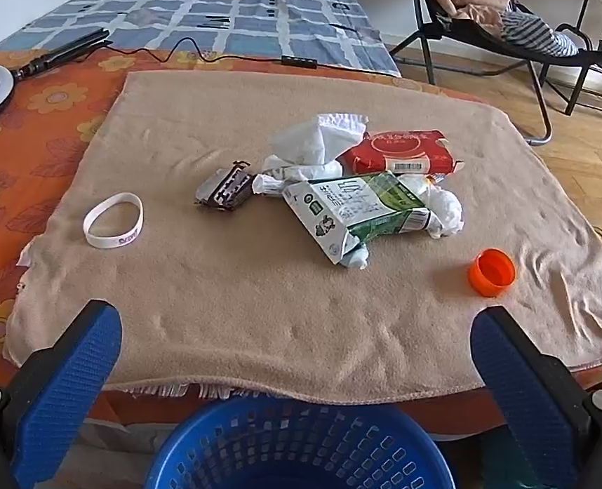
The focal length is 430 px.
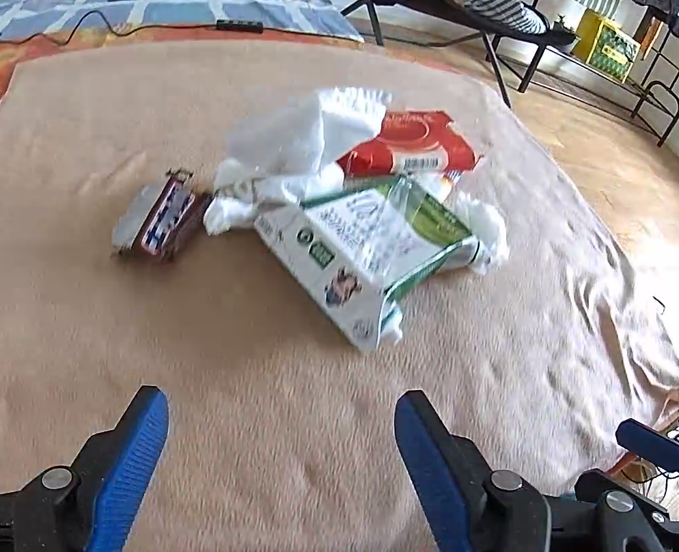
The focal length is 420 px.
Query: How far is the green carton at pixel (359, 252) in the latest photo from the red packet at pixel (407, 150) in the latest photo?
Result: 16.1 cm
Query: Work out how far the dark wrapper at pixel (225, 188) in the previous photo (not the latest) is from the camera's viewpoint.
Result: 43.9 cm
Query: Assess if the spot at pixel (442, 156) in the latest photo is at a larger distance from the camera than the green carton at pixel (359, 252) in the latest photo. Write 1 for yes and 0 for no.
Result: 1
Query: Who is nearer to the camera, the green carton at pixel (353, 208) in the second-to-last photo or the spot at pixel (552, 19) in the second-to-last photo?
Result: The green carton at pixel (353, 208) in the second-to-last photo
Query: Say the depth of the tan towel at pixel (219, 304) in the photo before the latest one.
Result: 35.5 cm
